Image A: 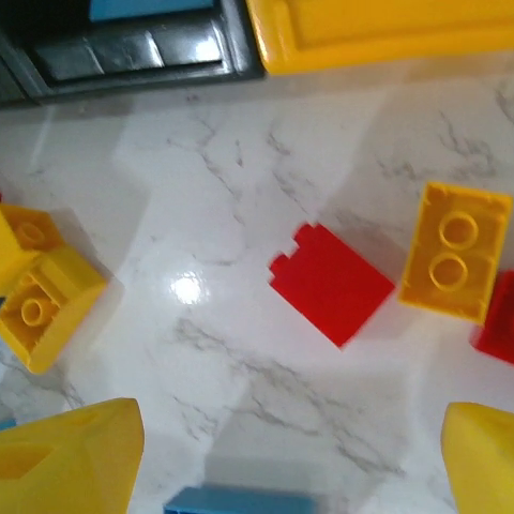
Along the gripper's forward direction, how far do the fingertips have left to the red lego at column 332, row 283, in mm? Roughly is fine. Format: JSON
{"value_mm": 72}
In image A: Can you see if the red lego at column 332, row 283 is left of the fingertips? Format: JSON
{"value": false}
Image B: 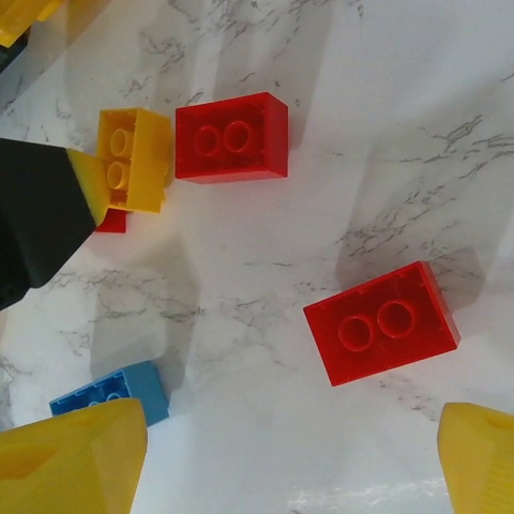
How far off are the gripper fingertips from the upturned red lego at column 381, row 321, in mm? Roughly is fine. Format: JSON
{"value_mm": 68}
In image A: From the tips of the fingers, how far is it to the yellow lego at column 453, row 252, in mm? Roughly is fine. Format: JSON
{"value_mm": 98}
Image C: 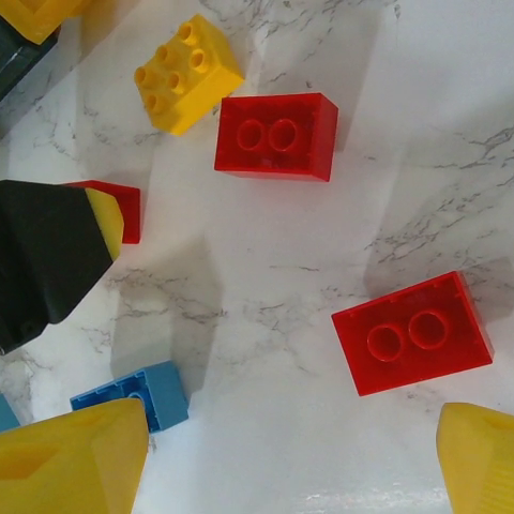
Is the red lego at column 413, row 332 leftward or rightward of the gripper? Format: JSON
{"value": "right"}
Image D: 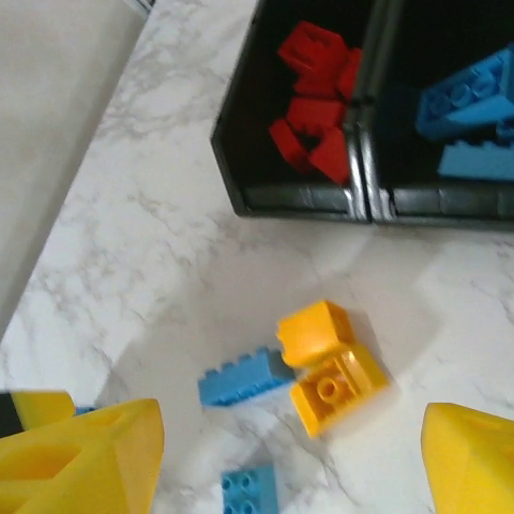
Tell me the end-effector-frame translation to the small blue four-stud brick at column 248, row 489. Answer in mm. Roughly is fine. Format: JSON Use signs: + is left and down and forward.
{"left_mm": 28, "down_mm": 173, "forward_mm": 112}
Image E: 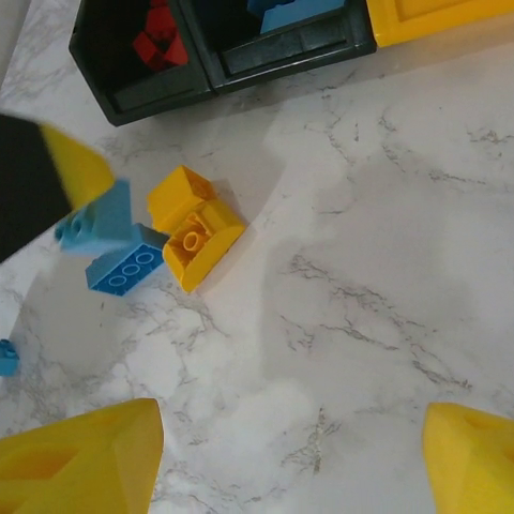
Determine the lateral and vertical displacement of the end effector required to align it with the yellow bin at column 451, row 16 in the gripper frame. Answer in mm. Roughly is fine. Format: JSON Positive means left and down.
{"left_mm": -82, "down_mm": -97}
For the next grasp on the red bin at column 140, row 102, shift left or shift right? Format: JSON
{"value": "left"}
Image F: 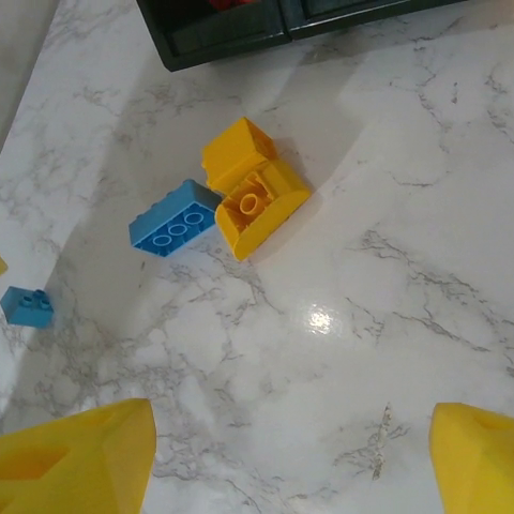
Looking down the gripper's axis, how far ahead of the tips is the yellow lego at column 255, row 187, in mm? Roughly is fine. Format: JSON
{"value_mm": 192}
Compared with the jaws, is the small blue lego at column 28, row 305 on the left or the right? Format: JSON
{"value": "left"}
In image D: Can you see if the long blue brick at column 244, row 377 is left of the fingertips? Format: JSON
{"value": true}
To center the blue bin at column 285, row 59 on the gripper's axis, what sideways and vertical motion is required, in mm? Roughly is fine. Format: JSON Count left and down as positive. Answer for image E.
{"left_mm": 6, "down_mm": -77}
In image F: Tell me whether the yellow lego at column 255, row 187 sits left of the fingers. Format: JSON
{"value": true}
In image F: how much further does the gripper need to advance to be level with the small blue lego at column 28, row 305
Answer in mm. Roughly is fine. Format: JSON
{"value_mm": 246}
